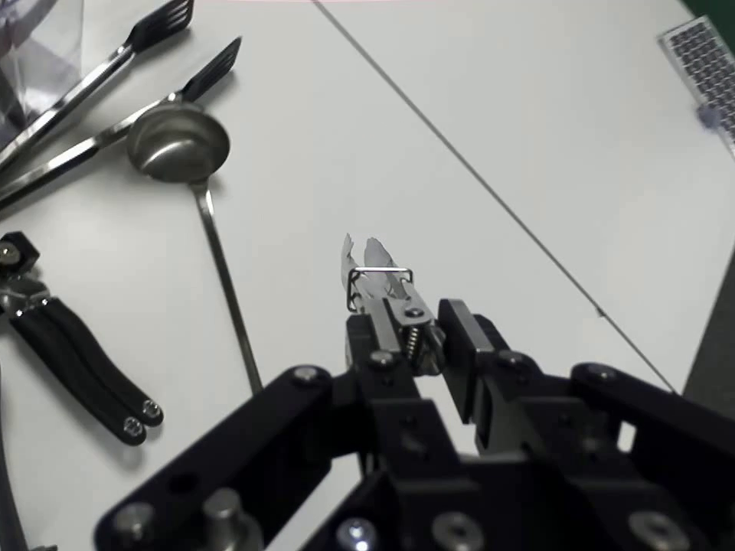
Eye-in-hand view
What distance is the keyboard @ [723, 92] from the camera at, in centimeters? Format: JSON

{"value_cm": 103}

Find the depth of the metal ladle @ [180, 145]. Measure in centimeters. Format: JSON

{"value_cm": 46}

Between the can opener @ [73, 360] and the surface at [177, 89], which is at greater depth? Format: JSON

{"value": "surface at [177, 89]"}

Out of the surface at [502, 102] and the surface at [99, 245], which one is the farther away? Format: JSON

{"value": "surface at [502, 102]"}

